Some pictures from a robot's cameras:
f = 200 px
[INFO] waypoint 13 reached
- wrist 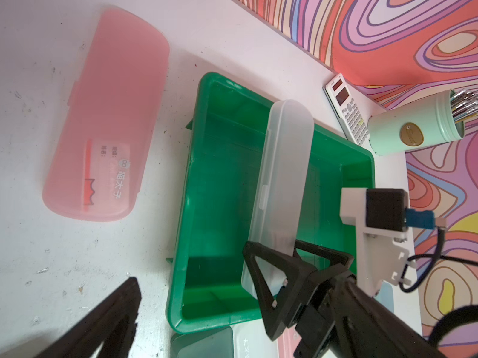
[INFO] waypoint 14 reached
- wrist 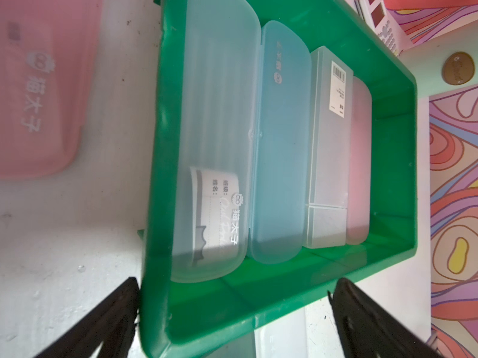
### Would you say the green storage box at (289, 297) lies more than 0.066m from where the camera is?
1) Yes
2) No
1) Yes

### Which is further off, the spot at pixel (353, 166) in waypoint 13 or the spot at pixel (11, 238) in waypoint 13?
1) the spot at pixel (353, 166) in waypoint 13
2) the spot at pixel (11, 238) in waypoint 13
1) the spot at pixel (353, 166) in waypoint 13

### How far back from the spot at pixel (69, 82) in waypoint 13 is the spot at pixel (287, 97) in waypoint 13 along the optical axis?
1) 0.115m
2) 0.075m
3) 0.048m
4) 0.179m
4) 0.179m

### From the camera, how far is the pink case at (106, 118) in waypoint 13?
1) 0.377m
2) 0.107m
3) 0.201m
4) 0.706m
3) 0.201m

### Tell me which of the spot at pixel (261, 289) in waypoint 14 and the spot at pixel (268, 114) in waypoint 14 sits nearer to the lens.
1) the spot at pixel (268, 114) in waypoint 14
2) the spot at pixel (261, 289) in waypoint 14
2) the spot at pixel (261, 289) in waypoint 14

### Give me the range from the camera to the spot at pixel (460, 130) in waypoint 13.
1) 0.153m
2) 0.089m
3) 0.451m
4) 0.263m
3) 0.451m

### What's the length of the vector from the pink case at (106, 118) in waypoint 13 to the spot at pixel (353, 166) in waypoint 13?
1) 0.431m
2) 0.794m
1) 0.431m

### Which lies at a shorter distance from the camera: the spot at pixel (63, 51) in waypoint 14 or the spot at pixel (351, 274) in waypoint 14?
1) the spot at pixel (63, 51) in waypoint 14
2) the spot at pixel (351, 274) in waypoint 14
1) the spot at pixel (63, 51) in waypoint 14

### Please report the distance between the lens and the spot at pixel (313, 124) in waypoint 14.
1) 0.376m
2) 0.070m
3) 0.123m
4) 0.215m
4) 0.215m

